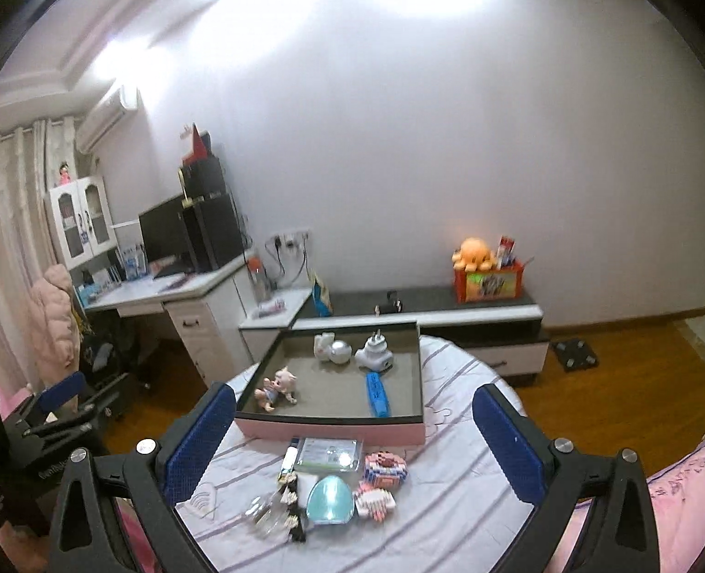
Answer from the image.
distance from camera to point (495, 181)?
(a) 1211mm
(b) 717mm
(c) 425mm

(a) 1211mm

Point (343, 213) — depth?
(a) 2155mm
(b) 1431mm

(b) 1431mm

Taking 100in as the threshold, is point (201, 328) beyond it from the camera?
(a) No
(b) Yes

(a) No

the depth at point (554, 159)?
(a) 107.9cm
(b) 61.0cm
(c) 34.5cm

(a) 107.9cm

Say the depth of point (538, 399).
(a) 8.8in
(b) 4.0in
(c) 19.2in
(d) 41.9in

(d) 41.9in

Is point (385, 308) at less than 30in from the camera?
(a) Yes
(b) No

(b) No

